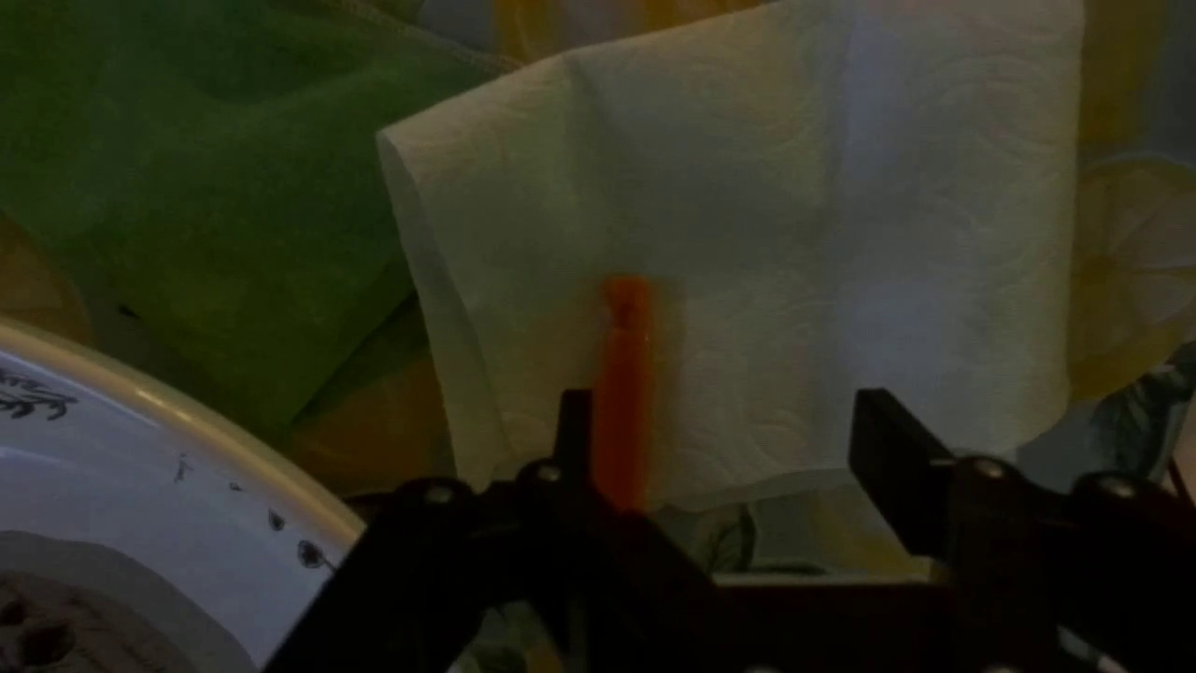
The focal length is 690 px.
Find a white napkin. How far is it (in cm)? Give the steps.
Position in the image: (748, 187)
Edges: (423, 312), (1074, 195)
Size in pixels = sqrt((1074 - 423)^2 + (312 - 195)^2) = 661 px
Actual size ≈ 17.6 cm
Depth = focal length * actual size / size in pixels = 690 * 17.6 / 661 = 18.4 cm
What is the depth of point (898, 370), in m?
0.188
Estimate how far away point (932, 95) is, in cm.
17.8
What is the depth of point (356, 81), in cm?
17.5
